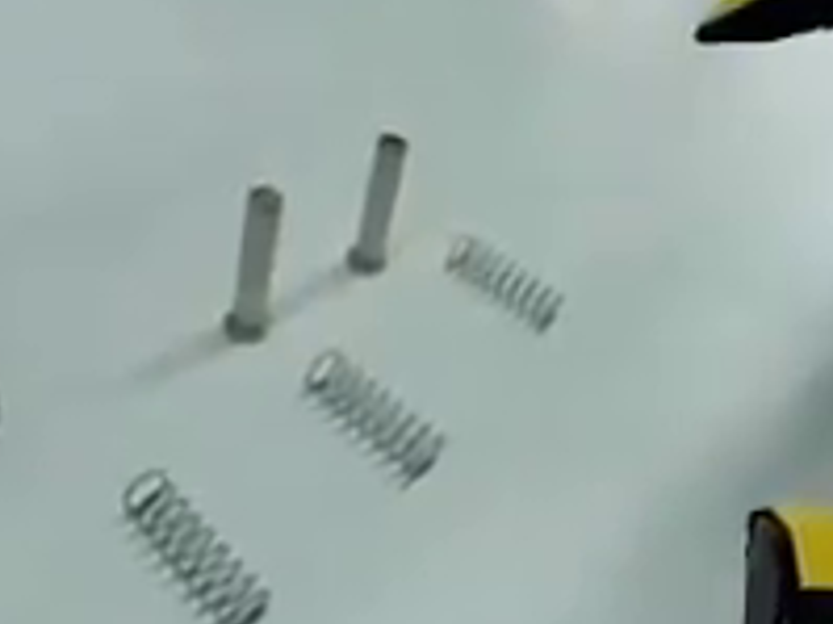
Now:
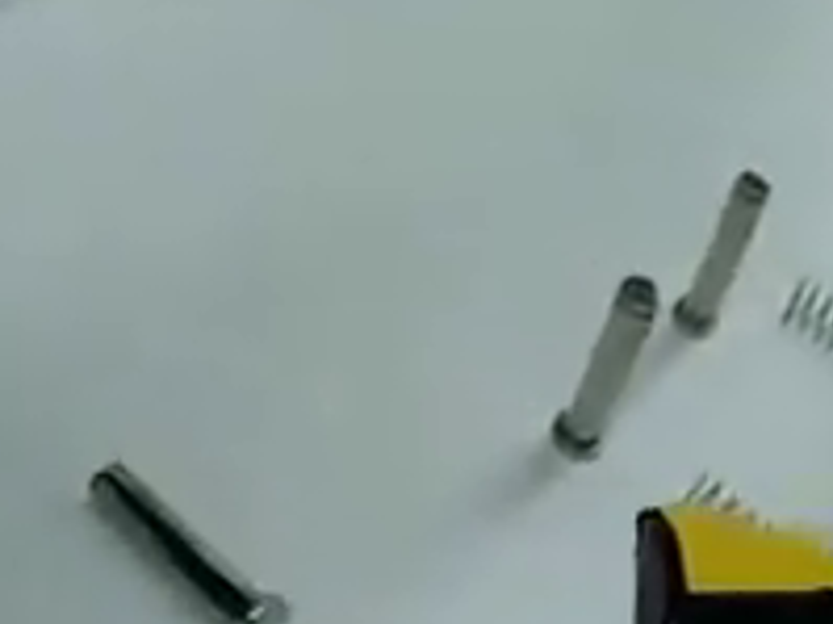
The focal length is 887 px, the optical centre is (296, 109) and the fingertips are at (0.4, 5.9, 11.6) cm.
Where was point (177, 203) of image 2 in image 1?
out of view
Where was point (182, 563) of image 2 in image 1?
out of view
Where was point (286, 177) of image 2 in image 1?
[67, 149]
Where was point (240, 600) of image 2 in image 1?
out of view
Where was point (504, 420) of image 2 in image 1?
[190, 315]
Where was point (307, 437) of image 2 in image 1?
[38, 309]
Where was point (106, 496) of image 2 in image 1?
out of view
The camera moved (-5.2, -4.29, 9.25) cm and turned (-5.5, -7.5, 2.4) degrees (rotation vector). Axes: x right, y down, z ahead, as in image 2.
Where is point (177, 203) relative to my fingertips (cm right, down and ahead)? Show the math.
Same point in image 1: out of view, so can't triangulate
Depth by eye: about 30.8 cm
Right of the camera = (x - centre x) * depth / focal length = (177 - 296) * 30.8 / 887 = -4.1 cm
Down from the camera = (y - centre y) * depth / focal length = (203 - 109) * 30.8 / 887 = 3.3 cm
From the fingertips = (right, down, depth) - fingertips = (-4.1, 3.3, 30.8) - (0.4, 5.9, 11.6) = (-4.5, -2.6, 19.2) cm
Between the fingers? no
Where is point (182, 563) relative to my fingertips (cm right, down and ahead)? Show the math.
Same point in image 1: out of view, so can't triangulate
Depth by eye: about 18.6 cm
Right of the camera: about -2.7 cm
Down from the camera: about 10.5 cm
From the fingertips = (right, down, depth) - fingertips = (-2.7, 10.5, 18.6) - (0.4, 5.9, 11.6) = (-3.1, 4.6, 7.0) cm
Between the fingers? no
